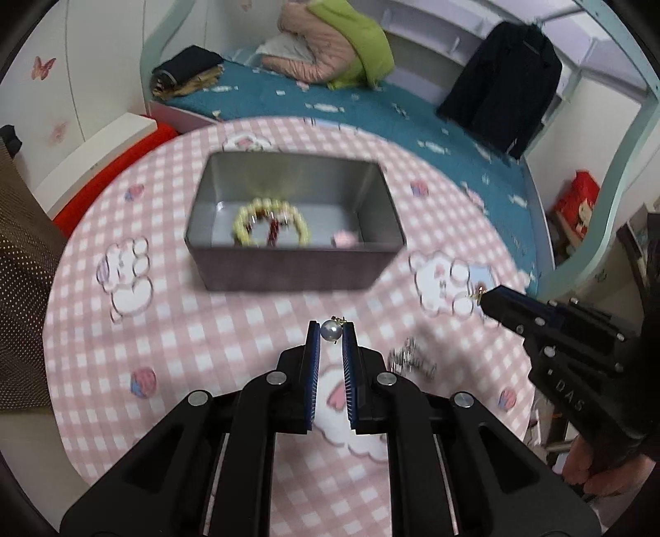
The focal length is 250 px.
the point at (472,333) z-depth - 222 millimeters
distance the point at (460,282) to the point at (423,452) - 242 millimeters
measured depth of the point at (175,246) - 197 millimeters
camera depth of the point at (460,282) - 250 millimeters
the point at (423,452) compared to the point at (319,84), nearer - the point at (423,452)
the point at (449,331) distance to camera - 217 millimeters
